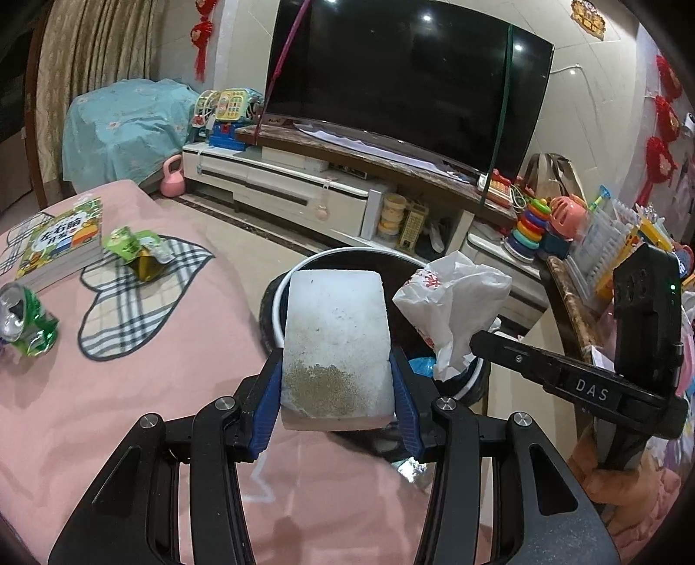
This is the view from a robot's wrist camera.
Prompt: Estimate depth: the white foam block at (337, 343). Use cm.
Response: 11.2 cm

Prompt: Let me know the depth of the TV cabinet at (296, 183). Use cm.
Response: 106.6 cm

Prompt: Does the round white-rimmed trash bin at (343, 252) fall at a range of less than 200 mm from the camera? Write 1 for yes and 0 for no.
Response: 0

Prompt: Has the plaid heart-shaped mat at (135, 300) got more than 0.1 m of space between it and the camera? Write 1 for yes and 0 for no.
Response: 1

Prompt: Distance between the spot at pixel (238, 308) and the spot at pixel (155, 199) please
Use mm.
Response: 1603 mm

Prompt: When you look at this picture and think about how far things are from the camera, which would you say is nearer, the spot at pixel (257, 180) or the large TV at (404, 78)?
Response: The large TV at (404, 78)

